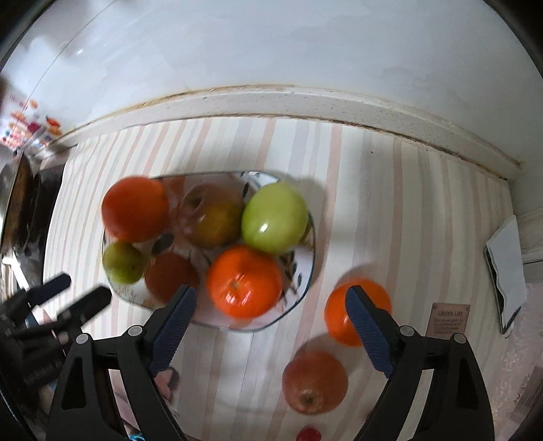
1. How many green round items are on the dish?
There are two green round items on the dish.
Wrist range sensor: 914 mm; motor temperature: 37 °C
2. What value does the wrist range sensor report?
914 mm
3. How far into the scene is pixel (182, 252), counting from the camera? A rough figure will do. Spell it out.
twenty-three centimetres
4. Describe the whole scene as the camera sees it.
A round dish holding an assortment of fruit-like items sits on a striped surface, with more round items lying loose nearby. Dark gripper parts reach in from the bottom left and bottom right. A pale, curved edge runs along behind the dish.
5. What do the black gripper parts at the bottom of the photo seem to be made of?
Plastic, by the look of it
